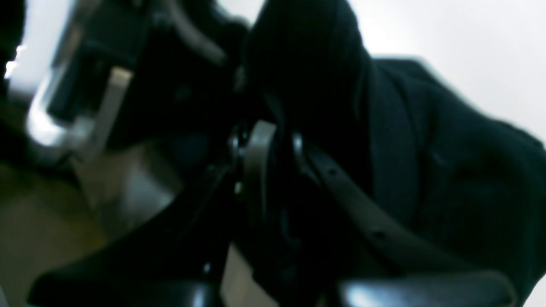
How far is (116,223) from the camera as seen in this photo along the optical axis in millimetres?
167

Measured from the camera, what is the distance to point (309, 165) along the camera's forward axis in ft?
0.289

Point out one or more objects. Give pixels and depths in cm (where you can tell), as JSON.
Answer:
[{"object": "tabletop", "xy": [469, 38], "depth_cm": 18.0}, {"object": "t-shirt", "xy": [447, 170]}]

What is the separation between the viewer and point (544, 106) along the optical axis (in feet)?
0.538

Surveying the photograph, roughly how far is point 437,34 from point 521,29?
6.6cm

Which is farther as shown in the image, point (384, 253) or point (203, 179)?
point (203, 179)

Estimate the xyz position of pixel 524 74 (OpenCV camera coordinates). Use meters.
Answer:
(0.187, -0.059, 0.171)

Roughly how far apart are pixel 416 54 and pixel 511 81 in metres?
0.070

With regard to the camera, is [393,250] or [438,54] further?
[438,54]

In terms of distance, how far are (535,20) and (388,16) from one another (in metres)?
0.117

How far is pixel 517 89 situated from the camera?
16.8 centimetres

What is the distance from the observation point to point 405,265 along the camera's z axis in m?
0.047

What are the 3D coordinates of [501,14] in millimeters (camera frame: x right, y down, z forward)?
(184, -113, 184)

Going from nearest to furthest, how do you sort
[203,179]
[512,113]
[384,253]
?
[384,253] < [203,179] < [512,113]

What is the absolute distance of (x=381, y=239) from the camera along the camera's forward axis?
54 millimetres

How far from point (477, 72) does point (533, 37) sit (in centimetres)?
5.9

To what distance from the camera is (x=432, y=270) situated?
4.6cm

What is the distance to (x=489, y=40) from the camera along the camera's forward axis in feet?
0.588
